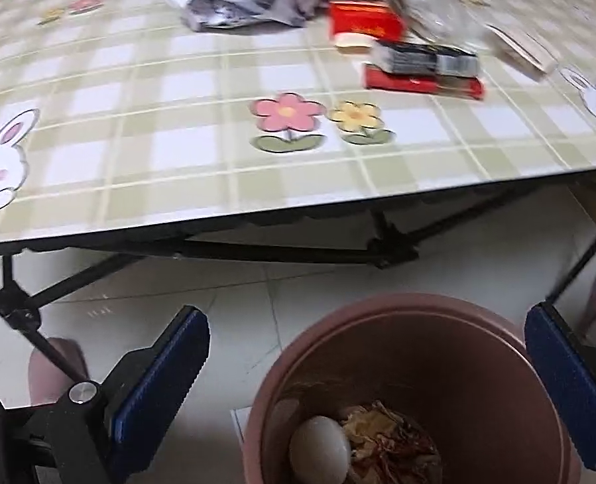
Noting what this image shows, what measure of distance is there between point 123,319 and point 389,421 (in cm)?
48.0

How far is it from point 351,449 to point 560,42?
1.738 ft

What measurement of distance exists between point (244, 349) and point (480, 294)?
17.47 inches

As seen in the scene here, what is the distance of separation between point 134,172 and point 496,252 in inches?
30.05

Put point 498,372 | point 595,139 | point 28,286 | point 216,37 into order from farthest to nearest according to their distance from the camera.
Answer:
point 28,286, point 498,372, point 216,37, point 595,139

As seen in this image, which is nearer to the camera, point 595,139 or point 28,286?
point 595,139

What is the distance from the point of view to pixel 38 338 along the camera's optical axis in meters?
0.381

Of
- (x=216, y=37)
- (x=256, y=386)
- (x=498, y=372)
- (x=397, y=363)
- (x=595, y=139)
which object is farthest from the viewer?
(x=256, y=386)

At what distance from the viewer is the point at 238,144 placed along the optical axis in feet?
0.697

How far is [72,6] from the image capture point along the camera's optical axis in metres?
0.348

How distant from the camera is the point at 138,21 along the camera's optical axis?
12.23 inches

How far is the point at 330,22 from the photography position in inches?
11.35

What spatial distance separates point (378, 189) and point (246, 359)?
0.521 meters

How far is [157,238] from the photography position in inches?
7.25

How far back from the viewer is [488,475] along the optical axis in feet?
1.175

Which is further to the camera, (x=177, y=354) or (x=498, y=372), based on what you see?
(x=498, y=372)

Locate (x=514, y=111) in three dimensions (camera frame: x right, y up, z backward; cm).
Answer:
(15.0, 9.0, -24.5)

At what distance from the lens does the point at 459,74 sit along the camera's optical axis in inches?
9.09

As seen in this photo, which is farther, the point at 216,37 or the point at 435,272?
the point at 435,272

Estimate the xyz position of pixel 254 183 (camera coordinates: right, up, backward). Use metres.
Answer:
(-0.021, 0.028, -0.195)

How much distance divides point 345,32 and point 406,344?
0.283 metres

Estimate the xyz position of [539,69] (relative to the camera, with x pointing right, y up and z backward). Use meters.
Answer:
(0.209, 0.149, -0.289)

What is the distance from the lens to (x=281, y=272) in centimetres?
75.4
